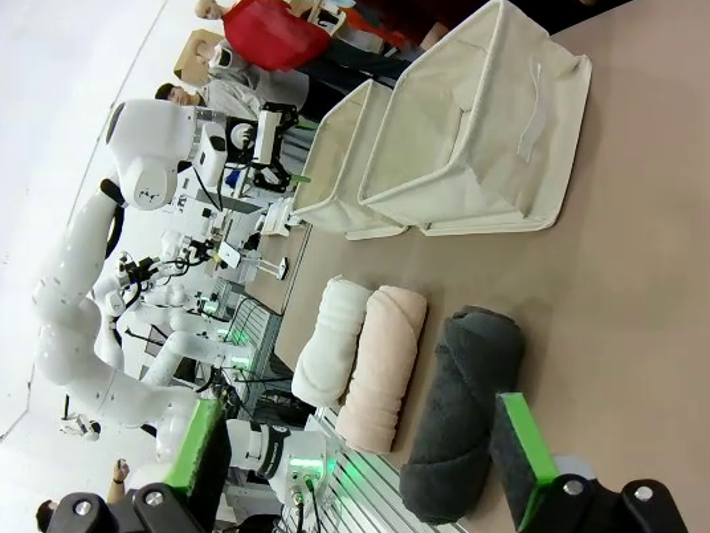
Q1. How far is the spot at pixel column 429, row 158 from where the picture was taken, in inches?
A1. 27.7 inches.

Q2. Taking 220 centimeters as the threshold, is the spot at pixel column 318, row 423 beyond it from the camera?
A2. No.

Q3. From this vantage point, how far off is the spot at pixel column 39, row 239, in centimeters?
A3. 399.1 centimeters.

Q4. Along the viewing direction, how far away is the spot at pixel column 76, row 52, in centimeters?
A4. 391.8 centimeters.

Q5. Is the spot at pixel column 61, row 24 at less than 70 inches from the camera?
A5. No.

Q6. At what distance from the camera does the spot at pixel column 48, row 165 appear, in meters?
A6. 3.958 meters.

